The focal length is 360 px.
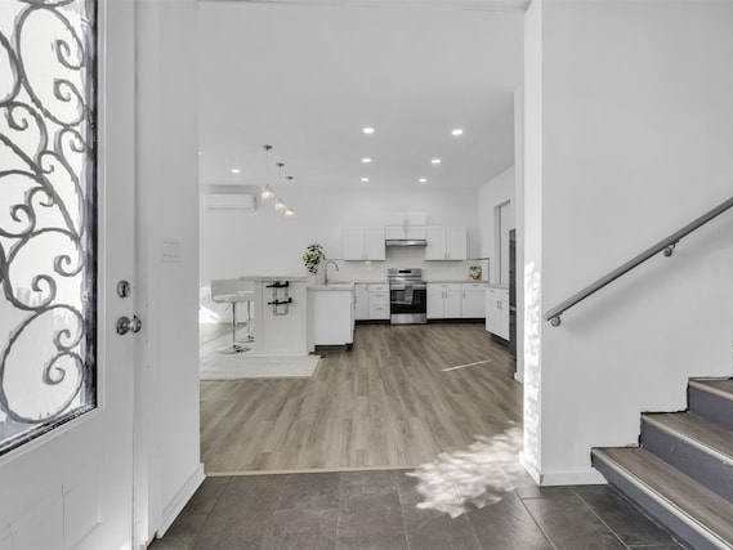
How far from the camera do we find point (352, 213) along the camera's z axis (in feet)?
25.0

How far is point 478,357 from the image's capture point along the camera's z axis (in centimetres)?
446

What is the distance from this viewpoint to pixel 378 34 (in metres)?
2.60

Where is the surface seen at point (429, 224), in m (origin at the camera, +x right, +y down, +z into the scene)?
(1.37, -1.08, 7.65)

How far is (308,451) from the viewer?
215 cm

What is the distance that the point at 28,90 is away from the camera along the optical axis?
40.0 inches

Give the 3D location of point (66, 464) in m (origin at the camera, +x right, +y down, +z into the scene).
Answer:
(-0.89, 0.56, 1.10)

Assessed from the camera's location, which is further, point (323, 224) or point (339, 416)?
point (323, 224)

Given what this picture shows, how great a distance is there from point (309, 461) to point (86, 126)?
1.85 metres

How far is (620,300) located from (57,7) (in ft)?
8.30

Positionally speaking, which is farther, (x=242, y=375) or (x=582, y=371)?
(x=242, y=375)

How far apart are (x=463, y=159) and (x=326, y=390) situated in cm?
406

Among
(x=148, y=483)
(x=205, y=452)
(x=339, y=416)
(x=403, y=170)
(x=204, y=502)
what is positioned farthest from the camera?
(x=403, y=170)

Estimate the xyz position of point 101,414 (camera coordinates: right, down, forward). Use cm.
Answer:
(-89, 47, 124)

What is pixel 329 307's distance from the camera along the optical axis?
189 inches

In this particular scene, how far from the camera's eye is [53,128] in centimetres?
110

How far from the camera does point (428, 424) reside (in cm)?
251

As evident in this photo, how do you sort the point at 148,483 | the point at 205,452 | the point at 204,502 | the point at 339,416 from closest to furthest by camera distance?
the point at 148,483
the point at 204,502
the point at 205,452
the point at 339,416

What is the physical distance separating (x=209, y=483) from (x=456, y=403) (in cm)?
185

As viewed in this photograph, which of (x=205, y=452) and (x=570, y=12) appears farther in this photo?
(x=205, y=452)

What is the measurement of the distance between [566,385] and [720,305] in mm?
929

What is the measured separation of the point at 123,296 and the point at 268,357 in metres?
3.31

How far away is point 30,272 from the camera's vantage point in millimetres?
1031
